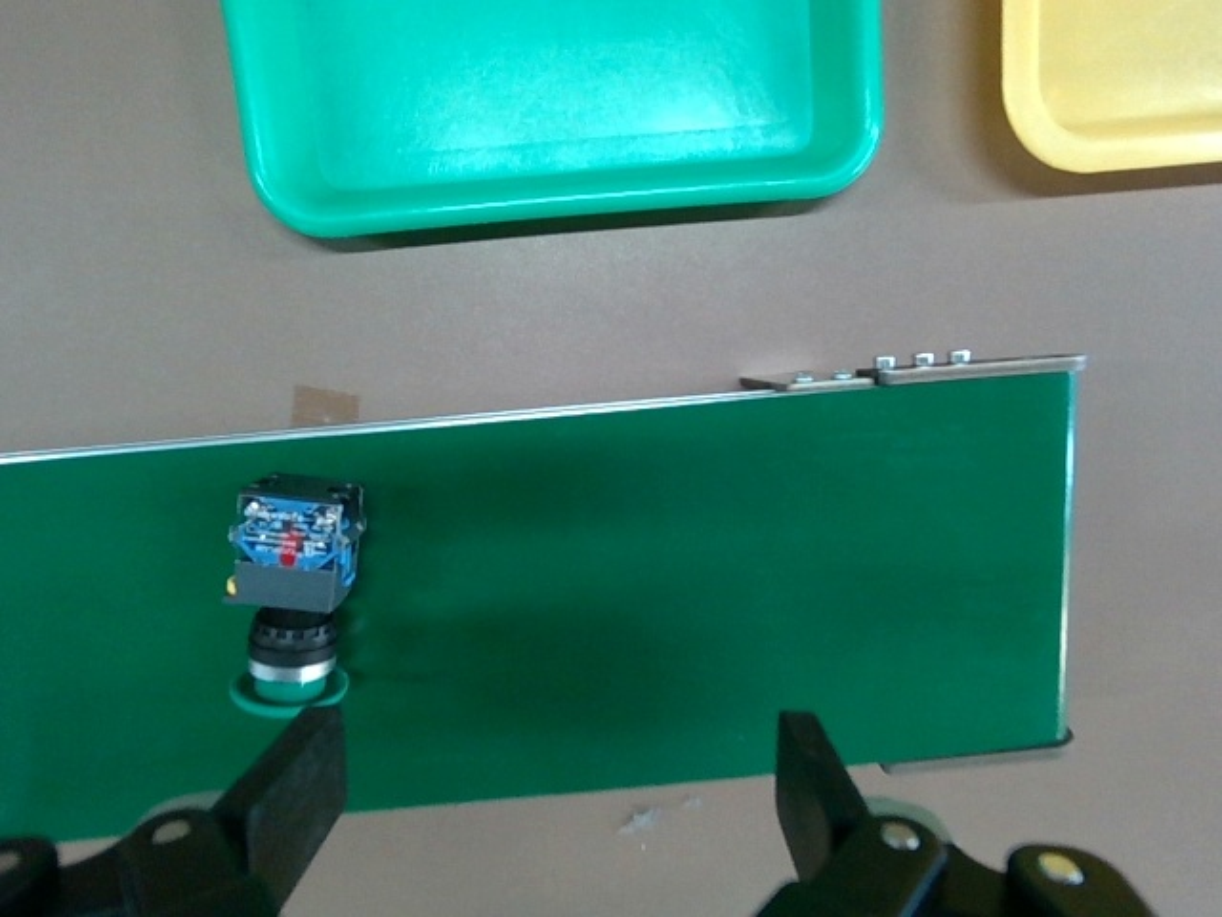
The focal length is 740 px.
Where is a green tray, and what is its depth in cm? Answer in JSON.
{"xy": [392, 113], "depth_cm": 30.9}
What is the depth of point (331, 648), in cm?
26.6
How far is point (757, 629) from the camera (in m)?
0.281
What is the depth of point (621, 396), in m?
0.334
